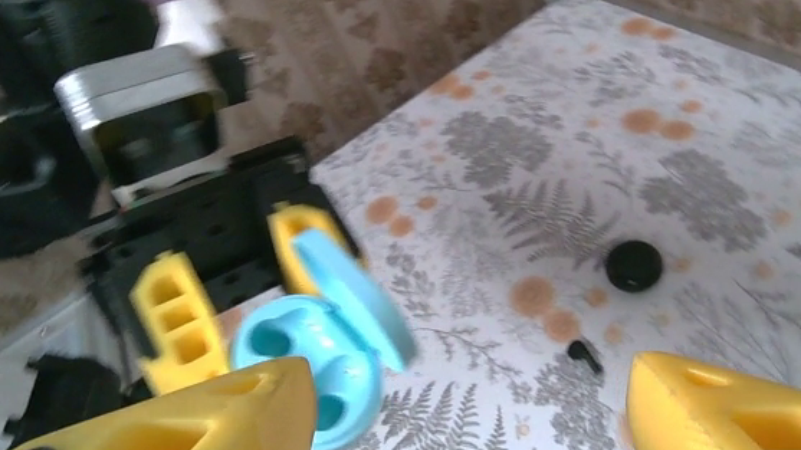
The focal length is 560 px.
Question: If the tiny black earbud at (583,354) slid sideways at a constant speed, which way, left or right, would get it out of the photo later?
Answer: Left.

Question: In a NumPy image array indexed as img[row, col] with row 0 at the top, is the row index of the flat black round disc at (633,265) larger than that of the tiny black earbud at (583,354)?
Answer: No.

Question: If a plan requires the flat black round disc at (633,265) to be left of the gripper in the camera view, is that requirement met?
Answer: No.

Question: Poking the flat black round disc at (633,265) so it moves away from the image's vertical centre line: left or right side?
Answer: Left.

